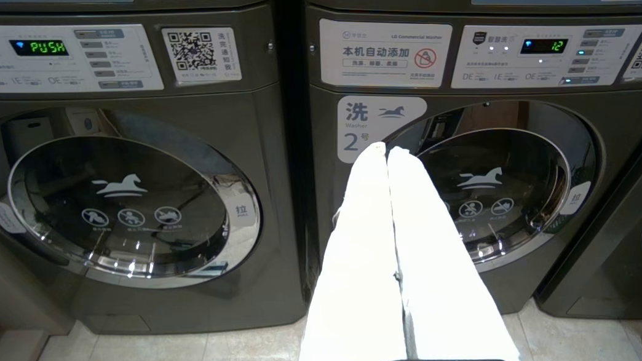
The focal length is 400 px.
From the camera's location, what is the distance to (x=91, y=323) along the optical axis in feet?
3.989

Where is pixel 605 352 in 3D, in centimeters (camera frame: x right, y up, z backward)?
(87.1, -52.7, -116.0)

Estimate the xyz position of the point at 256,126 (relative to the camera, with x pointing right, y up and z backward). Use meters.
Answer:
(-0.113, 0.096, -0.720)

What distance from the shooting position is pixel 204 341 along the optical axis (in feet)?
4.119

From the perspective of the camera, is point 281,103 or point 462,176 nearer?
point 281,103

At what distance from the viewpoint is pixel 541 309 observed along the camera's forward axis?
1254 millimetres

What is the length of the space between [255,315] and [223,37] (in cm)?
85.9

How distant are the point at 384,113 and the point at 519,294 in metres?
0.826

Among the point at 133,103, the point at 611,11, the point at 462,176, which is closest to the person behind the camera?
the point at 611,11

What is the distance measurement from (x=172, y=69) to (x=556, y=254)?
99.9 cm

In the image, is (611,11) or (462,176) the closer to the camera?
(611,11)

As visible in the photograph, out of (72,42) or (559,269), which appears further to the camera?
(559,269)

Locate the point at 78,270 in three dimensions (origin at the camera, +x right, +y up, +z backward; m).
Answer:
(-0.568, -0.213, -0.982)

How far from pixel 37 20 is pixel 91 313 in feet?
2.867

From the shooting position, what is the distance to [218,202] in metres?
0.854

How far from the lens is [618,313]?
1.185m

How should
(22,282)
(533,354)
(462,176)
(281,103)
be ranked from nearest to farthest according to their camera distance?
(281,103) → (462,176) → (22,282) → (533,354)

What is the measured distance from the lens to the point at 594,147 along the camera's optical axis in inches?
29.43

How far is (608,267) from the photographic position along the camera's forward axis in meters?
1.023

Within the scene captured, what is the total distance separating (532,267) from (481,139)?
517 millimetres

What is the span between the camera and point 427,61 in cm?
60.6

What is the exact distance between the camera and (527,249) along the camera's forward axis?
3.196ft

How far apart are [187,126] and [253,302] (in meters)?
0.624
